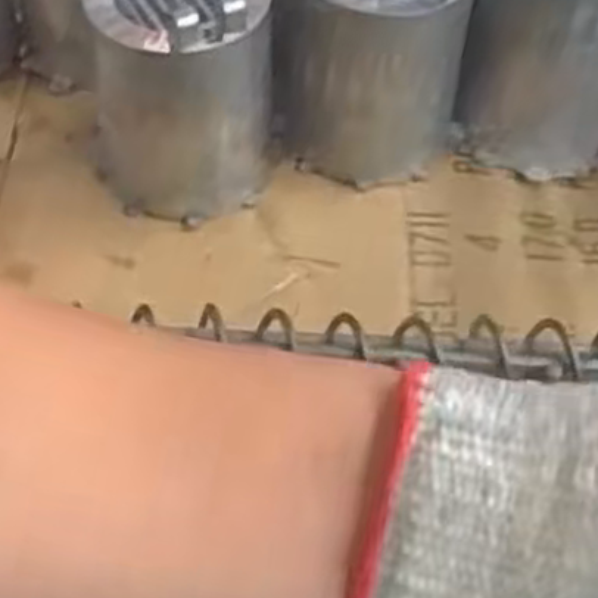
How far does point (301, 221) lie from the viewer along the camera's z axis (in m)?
0.57

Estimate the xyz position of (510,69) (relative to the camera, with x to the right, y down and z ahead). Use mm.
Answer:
(105, -114, 562)

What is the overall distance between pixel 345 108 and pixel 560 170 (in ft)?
0.40

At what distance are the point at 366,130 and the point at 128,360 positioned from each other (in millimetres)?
310

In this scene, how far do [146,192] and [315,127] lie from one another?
92 mm

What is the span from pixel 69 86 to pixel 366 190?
182 mm

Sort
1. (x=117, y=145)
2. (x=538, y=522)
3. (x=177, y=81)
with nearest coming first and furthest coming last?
1. (x=538, y=522)
2. (x=177, y=81)
3. (x=117, y=145)

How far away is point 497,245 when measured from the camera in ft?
1.84

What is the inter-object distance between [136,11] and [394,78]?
0.12m

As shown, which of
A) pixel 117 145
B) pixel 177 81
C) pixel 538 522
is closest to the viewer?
pixel 538 522

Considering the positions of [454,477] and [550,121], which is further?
[550,121]

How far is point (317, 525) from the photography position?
0.25 meters

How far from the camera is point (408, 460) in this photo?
242mm

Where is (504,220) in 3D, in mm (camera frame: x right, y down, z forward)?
(103, -40, 573)

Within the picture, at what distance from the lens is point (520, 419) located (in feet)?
0.79

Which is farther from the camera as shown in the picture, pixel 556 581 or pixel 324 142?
pixel 324 142

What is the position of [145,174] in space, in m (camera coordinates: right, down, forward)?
(-0.077, -0.063, 0.559)

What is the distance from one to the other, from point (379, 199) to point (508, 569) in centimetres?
35.5

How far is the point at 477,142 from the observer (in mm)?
595

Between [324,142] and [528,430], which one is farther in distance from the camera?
[324,142]

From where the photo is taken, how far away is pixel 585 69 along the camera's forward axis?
21.77 inches

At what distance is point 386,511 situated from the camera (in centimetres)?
24.4

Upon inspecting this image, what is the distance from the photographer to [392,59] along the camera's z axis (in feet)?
1.67
